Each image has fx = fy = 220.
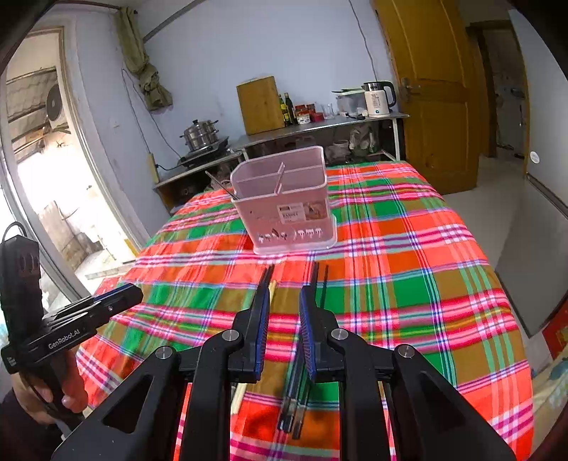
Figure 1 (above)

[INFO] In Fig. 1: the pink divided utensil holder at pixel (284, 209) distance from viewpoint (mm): 321
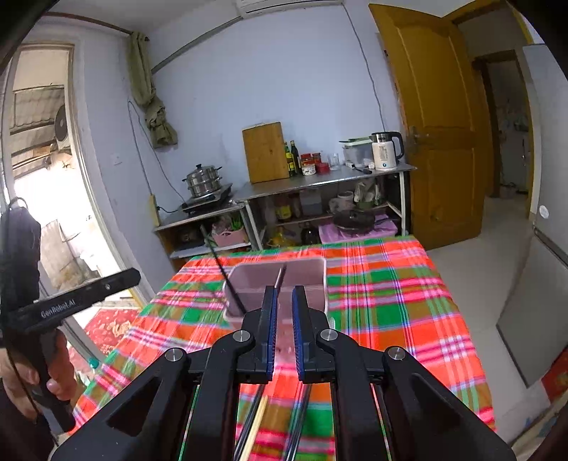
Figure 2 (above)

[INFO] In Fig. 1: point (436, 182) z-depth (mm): 1444
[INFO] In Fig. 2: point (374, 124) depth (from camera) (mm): 1454
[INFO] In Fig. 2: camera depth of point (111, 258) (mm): 1263
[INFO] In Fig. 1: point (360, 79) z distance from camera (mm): 1321
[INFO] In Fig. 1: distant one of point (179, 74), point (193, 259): point (179, 74)
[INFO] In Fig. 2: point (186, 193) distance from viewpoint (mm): 1789
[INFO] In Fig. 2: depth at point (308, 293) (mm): 293
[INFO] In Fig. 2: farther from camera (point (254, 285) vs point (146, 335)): point (146, 335)
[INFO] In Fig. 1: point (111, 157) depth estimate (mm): 1020
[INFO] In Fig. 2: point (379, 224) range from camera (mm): 1422
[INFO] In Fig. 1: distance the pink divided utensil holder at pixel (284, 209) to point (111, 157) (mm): 1385
